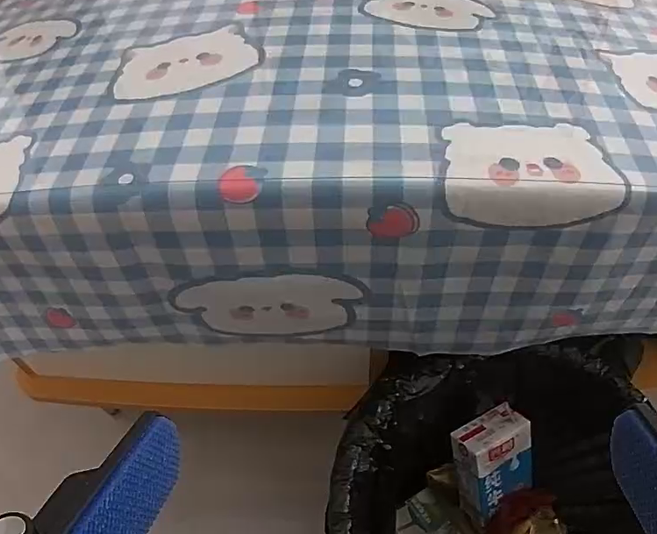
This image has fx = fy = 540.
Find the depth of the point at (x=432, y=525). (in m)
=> 0.502 meters
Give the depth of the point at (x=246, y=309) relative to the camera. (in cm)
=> 34.4 centimeters
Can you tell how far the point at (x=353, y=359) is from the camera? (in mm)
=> 476 millimeters
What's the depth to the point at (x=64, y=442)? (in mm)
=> 670 millimeters
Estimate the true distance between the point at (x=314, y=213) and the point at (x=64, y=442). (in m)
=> 0.606 meters
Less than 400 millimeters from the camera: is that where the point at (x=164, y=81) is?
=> yep
